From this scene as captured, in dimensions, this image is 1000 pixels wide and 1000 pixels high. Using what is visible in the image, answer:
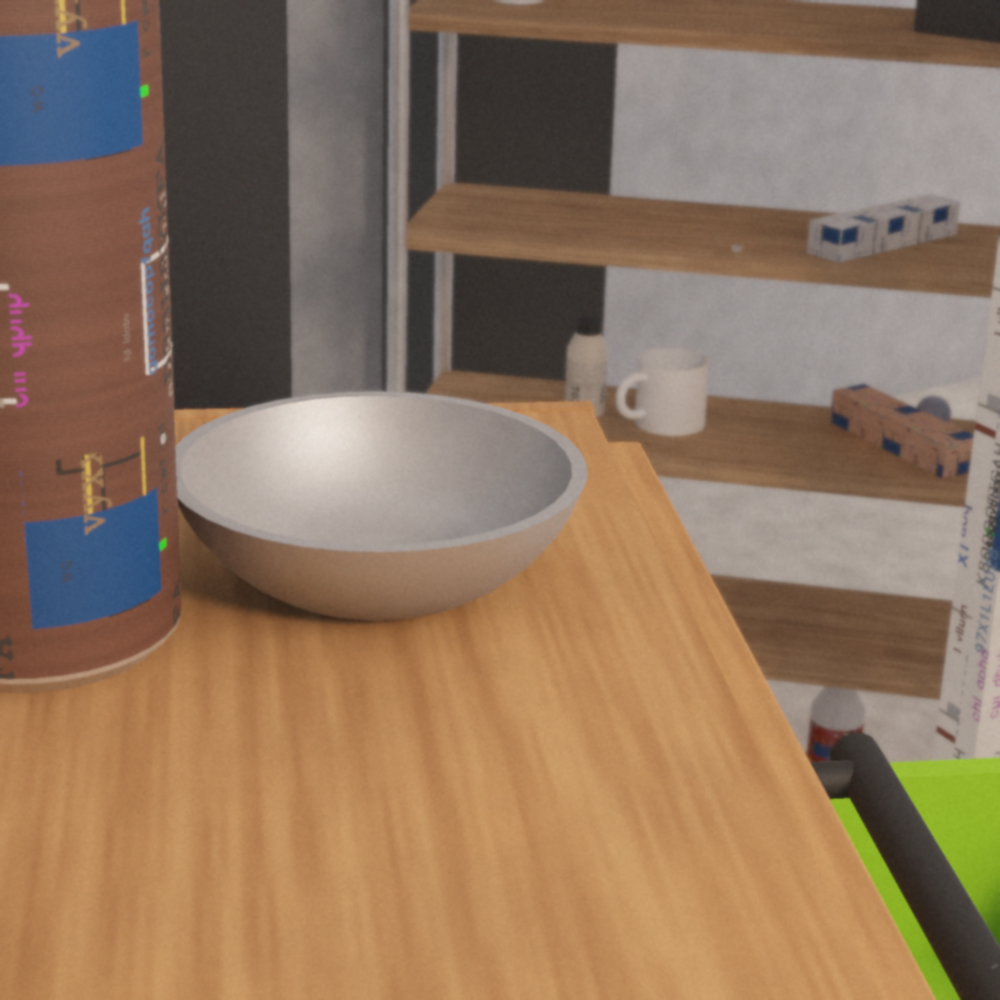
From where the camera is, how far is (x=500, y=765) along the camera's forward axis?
0.346 meters

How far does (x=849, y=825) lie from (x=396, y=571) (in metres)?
0.225

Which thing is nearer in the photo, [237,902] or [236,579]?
[237,902]

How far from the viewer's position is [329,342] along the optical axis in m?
3.040

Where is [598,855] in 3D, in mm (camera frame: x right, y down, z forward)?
(16, 56, 321)

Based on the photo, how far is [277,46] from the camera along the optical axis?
118.9cm

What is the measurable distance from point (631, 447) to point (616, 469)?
3.3cm

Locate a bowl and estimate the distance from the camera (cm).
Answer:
(377, 498), 43.3 cm

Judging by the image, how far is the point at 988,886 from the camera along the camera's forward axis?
1.846 feet

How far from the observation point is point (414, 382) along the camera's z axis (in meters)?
2.875

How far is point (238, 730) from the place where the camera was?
354mm

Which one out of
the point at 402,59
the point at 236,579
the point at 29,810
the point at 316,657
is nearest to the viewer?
the point at 29,810

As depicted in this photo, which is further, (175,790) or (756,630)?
(756,630)

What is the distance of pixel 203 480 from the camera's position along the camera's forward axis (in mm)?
409

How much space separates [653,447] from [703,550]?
36.13 inches

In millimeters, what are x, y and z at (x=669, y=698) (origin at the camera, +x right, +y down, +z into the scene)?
(31, 36, 369)

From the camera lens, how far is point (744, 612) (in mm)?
2373

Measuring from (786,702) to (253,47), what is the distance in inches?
65.92
